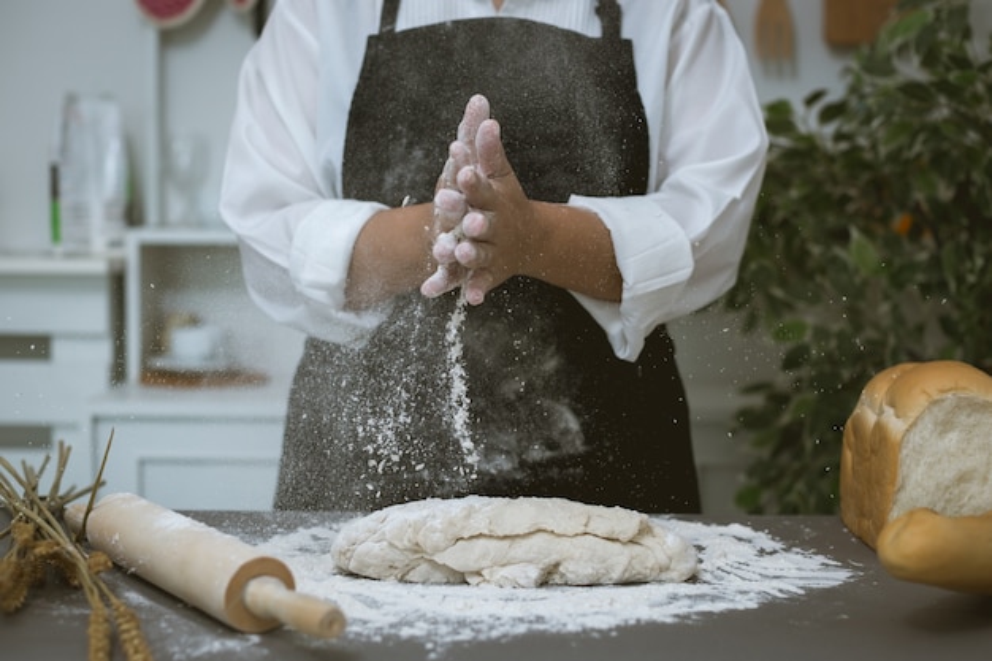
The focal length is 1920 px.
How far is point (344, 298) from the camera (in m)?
1.718
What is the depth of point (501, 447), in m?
1.726
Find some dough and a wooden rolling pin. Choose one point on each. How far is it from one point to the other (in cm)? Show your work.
Dough: at (512, 544), depth ≈ 146.2 cm
Wooden rolling pin: at (202, 566), depth ≈ 133.2 cm
Offset in the image plane ≈ 21.7 cm
Depth offset = 146.2 - 133.2 = 13.0 cm
Total distance = √(offset in the image plane² + depth offset²) = √(21.7² + 13.0²) = 25.3 cm
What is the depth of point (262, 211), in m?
1.766
